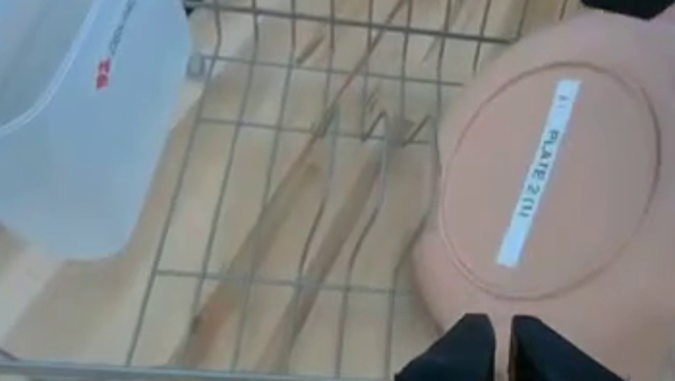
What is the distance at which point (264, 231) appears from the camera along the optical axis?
401mm

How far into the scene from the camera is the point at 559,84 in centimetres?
29.6

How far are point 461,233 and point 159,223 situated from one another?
7.62 inches

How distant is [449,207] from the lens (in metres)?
0.325

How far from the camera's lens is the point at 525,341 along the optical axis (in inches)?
3.54

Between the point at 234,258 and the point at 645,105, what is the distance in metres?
0.246

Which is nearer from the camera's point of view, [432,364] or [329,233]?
[432,364]

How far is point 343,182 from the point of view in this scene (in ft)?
1.398

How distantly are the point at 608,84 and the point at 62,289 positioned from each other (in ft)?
1.035

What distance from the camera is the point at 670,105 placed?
0.254 m

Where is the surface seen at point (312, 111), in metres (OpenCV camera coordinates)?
(-0.016, -0.056, 0.465)

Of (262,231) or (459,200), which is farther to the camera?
(262,231)

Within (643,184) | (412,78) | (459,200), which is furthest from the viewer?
(412,78)

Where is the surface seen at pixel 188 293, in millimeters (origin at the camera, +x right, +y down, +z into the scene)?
(-85, 60, 374)

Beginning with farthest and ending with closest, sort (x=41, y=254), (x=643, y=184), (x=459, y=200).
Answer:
1. (x=41, y=254)
2. (x=459, y=200)
3. (x=643, y=184)

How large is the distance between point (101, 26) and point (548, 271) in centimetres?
23.1

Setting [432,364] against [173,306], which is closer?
[432,364]

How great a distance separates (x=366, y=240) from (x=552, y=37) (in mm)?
167

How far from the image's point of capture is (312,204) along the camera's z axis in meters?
0.415

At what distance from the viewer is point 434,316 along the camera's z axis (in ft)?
1.095

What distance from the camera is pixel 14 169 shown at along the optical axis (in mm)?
273

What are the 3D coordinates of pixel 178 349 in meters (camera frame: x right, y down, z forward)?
(-0.086, 0.088, 0.352)

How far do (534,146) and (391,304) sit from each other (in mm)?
133
